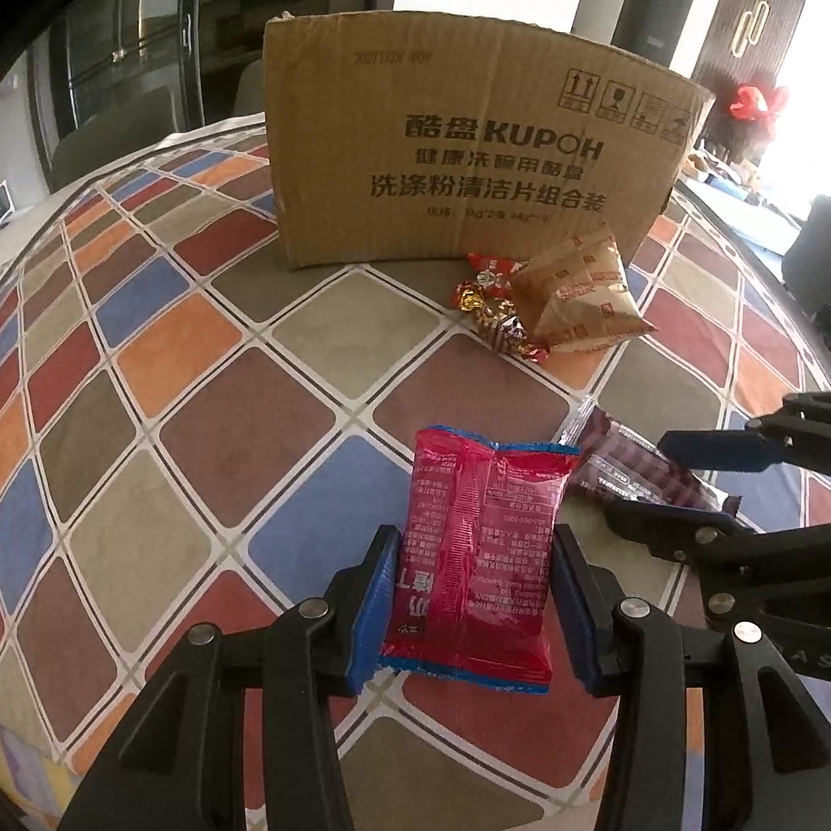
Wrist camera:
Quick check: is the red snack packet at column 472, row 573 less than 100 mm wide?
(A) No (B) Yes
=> B
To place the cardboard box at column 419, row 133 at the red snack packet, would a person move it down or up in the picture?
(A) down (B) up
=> A
